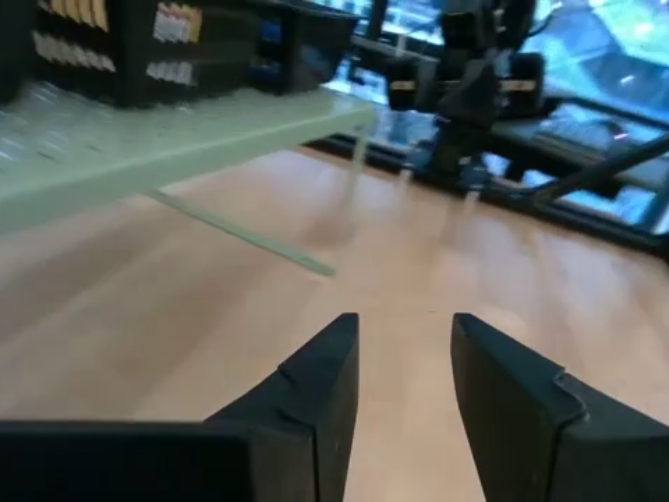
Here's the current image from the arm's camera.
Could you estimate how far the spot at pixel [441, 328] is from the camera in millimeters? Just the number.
377
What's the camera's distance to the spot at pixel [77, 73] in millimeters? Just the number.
200
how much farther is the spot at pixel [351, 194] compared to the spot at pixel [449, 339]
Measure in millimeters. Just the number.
232
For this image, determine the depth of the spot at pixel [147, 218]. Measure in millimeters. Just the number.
431
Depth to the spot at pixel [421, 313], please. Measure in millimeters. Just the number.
390
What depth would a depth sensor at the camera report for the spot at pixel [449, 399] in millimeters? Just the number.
304
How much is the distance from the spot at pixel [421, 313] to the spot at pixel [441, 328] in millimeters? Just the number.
22
